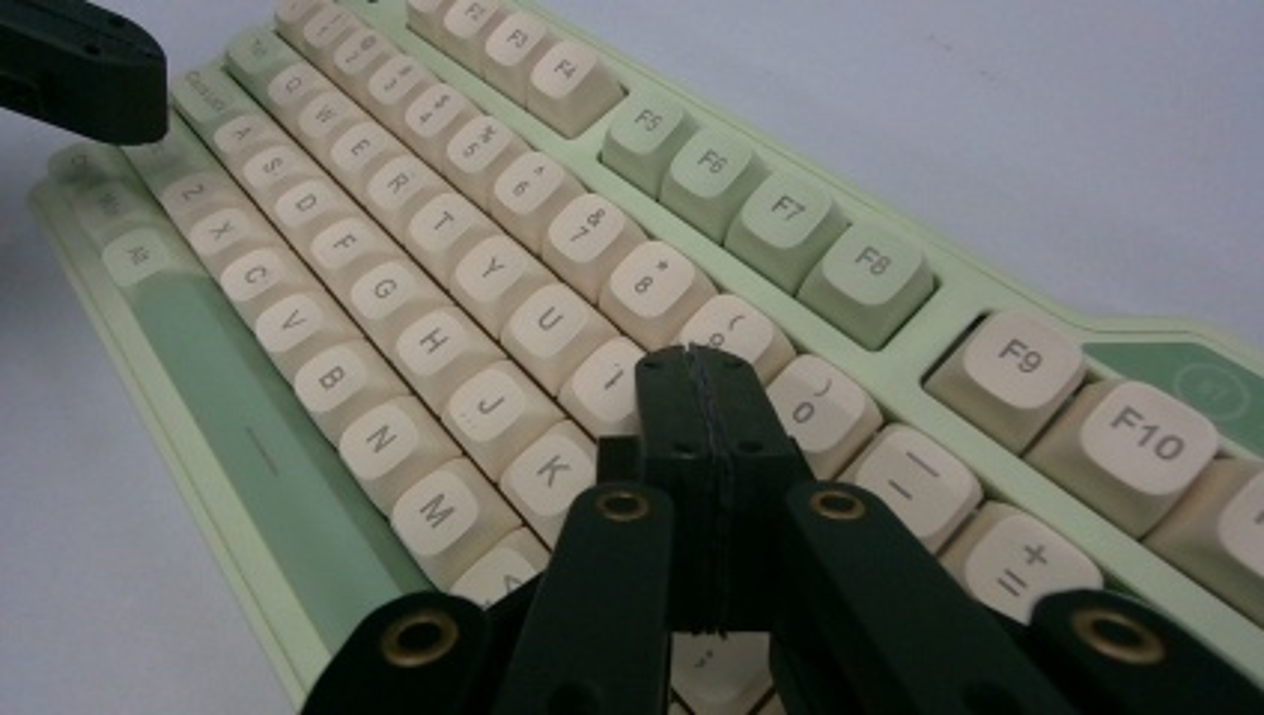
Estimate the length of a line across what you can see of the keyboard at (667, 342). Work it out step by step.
Actual size: about 22.0 cm
Edge pixels: (115, 355), (1214, 331)
Size in pixels = sqrt((1214 - 115)^2 + (355 - 331)^2) = 1099 px
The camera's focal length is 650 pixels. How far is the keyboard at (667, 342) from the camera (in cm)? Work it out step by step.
Distance from the camera = focal length * actual size / size in pixels = 650 * 22.0 / 1099 = 13.0 cm
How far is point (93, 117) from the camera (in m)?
0.139
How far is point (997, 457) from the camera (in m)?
0.103
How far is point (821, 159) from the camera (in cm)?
17.8
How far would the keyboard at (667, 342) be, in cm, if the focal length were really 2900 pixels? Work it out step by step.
Distance from the camera = focal length * actual size / size in pixels = 2900 * 22.0 / 1099 = 58.1 cm
